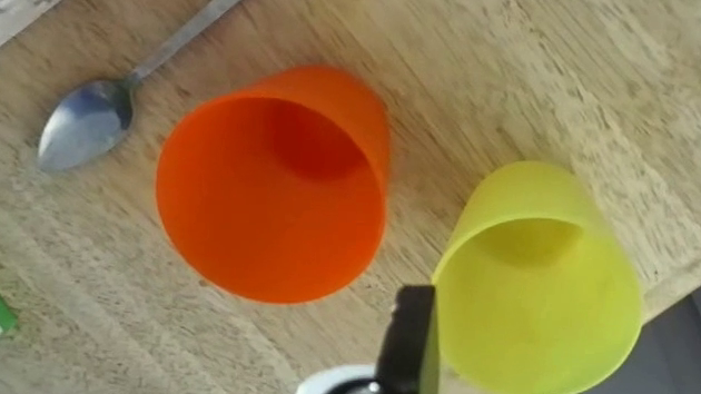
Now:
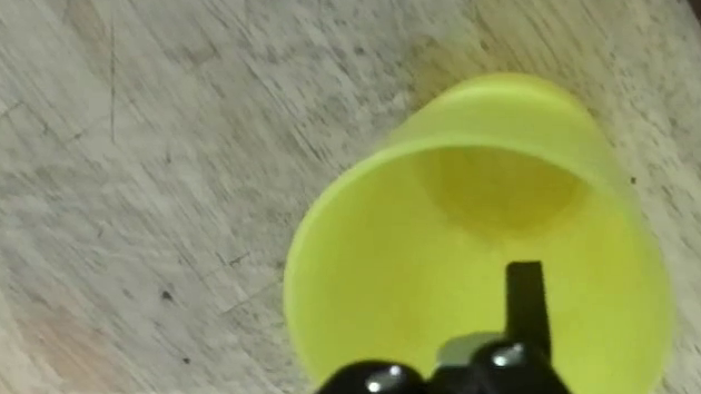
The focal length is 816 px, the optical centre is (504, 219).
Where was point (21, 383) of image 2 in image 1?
out of view
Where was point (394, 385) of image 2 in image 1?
on the gripper
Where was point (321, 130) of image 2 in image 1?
out of view
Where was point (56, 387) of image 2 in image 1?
out of view
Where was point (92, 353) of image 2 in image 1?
out of view
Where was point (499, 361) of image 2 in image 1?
on the gripper
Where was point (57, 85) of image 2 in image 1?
out of view
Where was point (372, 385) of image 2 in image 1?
on the gripper
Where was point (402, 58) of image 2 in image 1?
out of view
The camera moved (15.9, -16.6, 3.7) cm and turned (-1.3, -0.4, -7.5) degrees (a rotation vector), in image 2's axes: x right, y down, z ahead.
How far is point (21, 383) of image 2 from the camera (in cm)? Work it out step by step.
Same point in image 1: out of view, so can't triangulate
Depth: about 28.5 cm
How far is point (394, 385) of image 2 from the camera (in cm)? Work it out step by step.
Same point in image 1: it moves with the camera, so can't triangulate
Depth: about 11.7 cm
